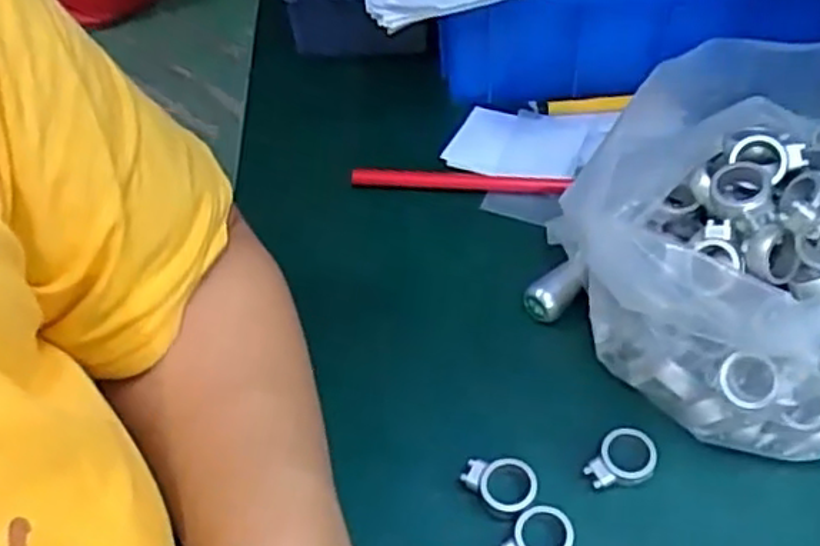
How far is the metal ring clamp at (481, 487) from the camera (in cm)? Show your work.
Endpoints: (460, 482), (538, 482)
Real size ~ 3.5 cm
Apparent size = 538 - 460 = 78 px
Focal length ~ 810 px
Depth = focal length * real size / apparent size = 810 * 3.5 / 78 = 36.3 cm
